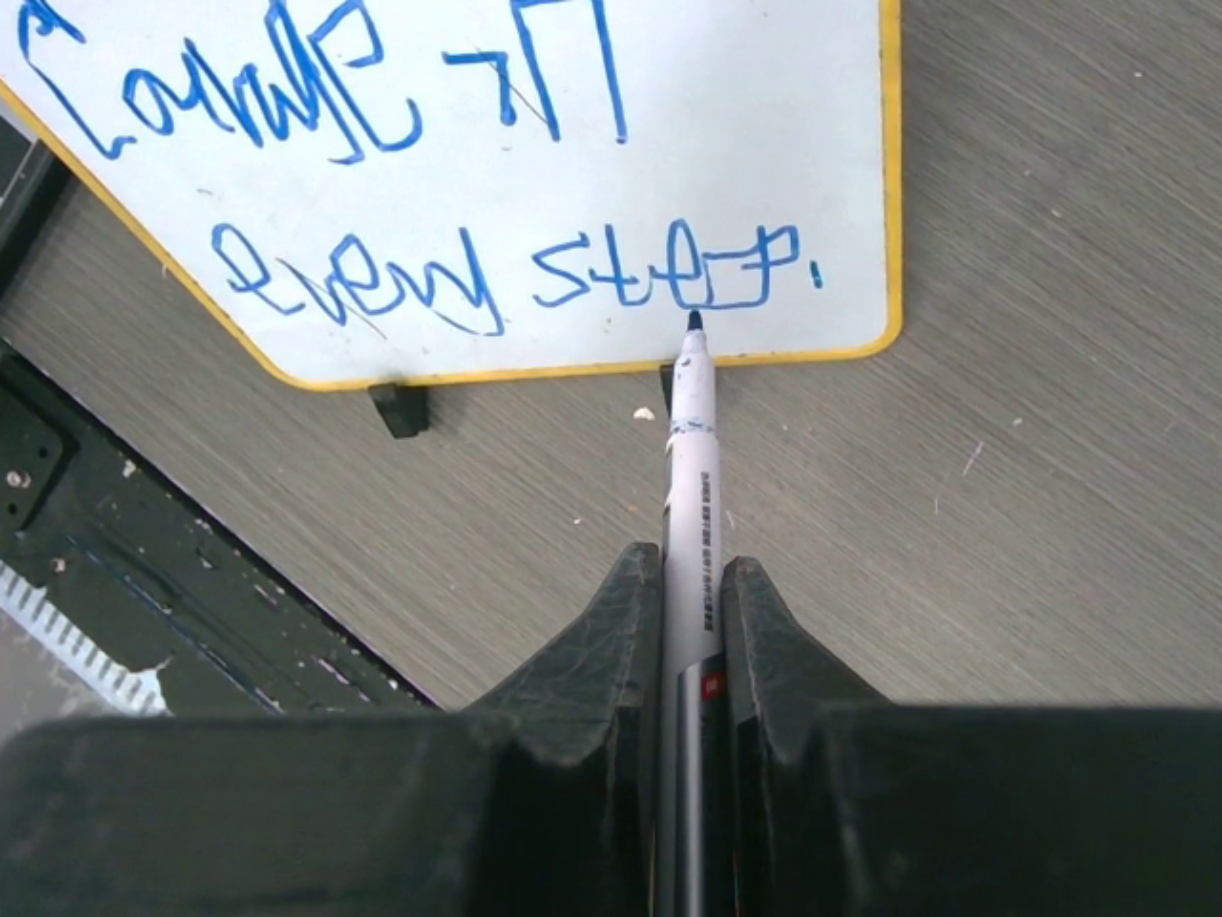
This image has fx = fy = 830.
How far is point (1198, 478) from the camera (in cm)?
35.4
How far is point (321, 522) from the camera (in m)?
0.439
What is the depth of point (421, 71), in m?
0.259
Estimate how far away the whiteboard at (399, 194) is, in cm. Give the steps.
Physical size ≈ 29.8 cm
Endpoints: (102, 194), (898, 194)
Size in the image = 898 − 102 = 796 px
Depth = focal length × physical size / size in the image = 830 × 29.8 / 796 = 31.1 cm
